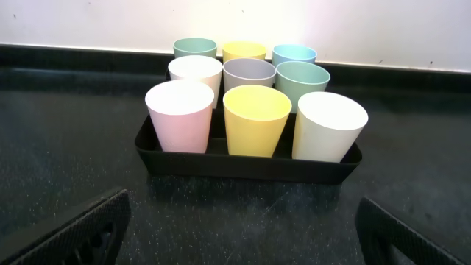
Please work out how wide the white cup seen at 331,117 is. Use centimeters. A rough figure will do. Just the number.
7
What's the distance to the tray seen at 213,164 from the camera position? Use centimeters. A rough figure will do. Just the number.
27
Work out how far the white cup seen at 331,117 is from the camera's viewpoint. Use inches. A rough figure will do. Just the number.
11
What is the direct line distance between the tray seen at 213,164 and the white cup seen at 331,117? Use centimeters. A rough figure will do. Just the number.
14
